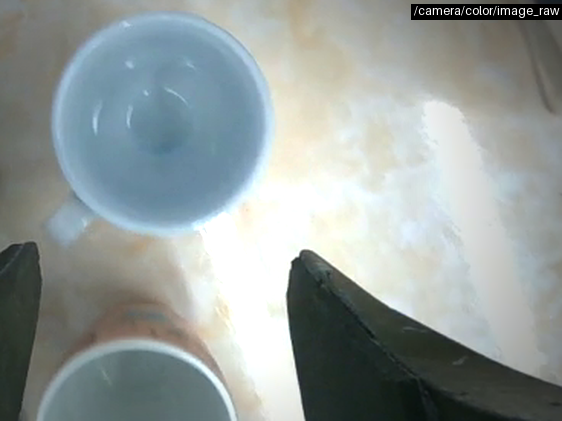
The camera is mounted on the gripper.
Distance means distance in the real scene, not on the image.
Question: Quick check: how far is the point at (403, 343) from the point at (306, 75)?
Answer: 27.3cm

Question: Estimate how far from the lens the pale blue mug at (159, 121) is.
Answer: 32.3cm

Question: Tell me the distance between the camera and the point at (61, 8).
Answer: 32.5cm

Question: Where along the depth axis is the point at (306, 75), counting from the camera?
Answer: 35.5cm

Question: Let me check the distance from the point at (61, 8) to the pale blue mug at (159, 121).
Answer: 8.1cm

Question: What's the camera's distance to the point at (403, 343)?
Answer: 9.7cm

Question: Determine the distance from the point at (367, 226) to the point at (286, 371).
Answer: 9.1cm

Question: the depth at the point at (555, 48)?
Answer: 37.3cm

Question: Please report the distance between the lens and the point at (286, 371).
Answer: 37.5cm

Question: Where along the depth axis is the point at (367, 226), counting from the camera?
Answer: 37.2cm

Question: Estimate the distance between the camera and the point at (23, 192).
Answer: 33.4cm

